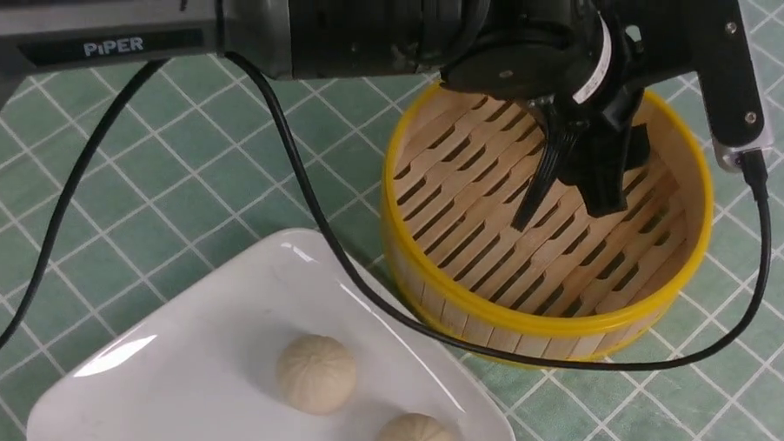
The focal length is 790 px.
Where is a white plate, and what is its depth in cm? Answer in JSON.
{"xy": [165, 436], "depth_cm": 50.7}
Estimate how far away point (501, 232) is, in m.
0.560
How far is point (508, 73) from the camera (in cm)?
33.6
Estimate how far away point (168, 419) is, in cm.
51.2
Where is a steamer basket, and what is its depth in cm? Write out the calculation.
Pixel: (555, 290)
Opposite edges: (381, 218), (710, 229)
Span in the image = √((710 − 381)² + (229 − 218)²) = 329 px
True span ≈ 21.7 cm
Distance = focal length × true span ÷ span in the image = 790 × 21.7 ÷ 329 = 52.1 cm
